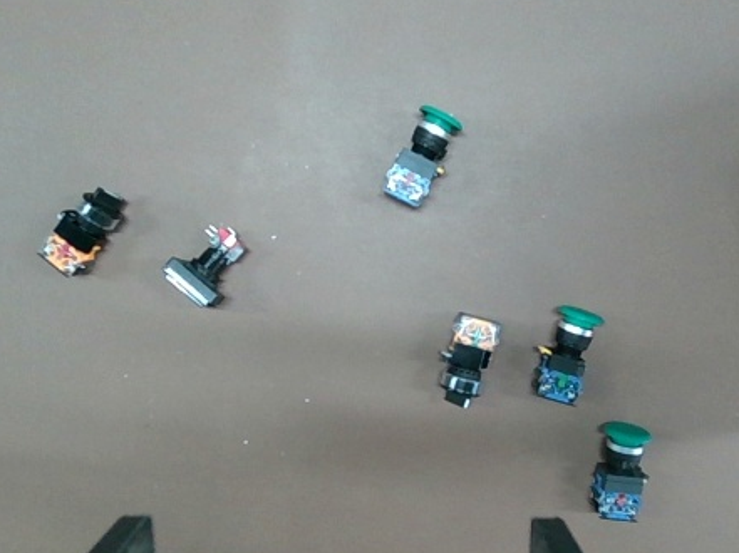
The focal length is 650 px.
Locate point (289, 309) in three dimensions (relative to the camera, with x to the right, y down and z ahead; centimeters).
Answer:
(-6.9, 2.8, 55.4)

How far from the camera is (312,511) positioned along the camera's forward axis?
1.849ft

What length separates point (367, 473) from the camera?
1.835 ft

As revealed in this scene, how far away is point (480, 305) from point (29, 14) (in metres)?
0.451

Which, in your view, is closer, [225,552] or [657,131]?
[657,131]

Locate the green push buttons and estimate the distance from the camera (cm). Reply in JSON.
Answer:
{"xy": [573, 356], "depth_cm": 53.0}

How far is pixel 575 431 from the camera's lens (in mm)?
549

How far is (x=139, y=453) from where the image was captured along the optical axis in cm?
56.8

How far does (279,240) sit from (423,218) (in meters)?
0.123

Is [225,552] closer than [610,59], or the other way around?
[610,59]

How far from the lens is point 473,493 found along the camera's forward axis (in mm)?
556

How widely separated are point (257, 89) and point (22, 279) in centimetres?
26.2

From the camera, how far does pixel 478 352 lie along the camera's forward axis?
0.528 meters

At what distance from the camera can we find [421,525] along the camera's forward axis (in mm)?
560

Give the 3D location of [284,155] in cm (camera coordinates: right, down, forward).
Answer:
(-7.1, -10.1, 54.8)

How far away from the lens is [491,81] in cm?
53.6

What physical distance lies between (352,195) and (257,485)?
266mm
